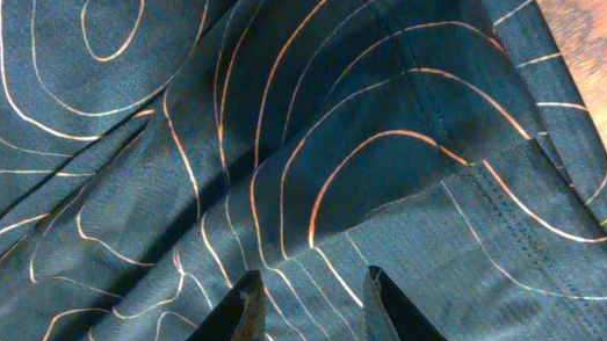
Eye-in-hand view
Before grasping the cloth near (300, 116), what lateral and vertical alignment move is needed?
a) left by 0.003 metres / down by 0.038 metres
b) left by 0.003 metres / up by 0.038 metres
b
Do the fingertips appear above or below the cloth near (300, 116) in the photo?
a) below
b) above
a
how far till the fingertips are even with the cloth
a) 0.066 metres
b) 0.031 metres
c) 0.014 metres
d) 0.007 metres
b
